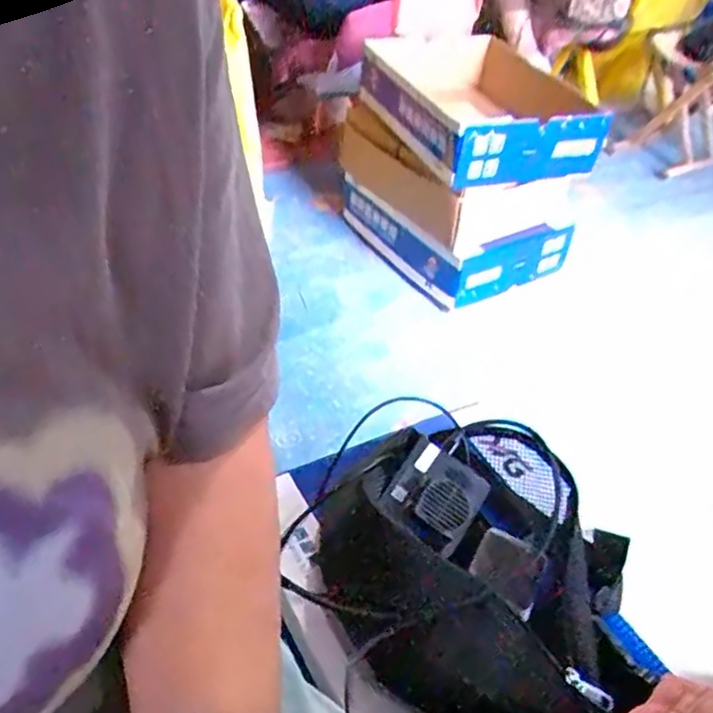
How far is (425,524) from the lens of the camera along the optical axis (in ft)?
1.677

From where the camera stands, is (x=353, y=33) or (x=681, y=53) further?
(x=681, y=53)

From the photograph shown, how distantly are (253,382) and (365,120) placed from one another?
100.3cm

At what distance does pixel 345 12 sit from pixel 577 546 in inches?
48.48

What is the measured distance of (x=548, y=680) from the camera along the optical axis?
444 millimetres

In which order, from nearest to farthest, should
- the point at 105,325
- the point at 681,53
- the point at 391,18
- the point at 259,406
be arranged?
the point at 105,325 → the point at 259,406 → the point at 391,18 → the point at 681,53

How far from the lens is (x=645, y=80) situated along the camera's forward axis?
200.3cm

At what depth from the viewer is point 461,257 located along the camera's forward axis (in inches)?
45.06

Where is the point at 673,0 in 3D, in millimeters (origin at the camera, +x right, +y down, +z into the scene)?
(832, -934, 1689)

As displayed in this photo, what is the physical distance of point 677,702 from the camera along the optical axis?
13.18 inches

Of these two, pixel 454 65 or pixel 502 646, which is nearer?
pixel 502 646

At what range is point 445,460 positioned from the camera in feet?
1.800

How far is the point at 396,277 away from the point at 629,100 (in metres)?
1.307

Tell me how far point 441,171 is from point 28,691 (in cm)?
99.0

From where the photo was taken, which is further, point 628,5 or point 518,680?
point 628,5

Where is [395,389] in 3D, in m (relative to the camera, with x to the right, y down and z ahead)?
(0.066, 0.056, 1.071)

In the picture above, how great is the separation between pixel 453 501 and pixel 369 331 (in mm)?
693

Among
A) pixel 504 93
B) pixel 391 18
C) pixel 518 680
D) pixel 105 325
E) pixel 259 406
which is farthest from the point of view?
pixel 391 18

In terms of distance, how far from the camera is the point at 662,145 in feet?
6.030

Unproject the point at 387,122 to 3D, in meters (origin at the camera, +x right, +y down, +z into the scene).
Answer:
(0.056, -0.419, 1.151)

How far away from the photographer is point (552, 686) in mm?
441

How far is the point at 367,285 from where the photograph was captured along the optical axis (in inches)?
50.77

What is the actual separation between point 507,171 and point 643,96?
48.44 inches
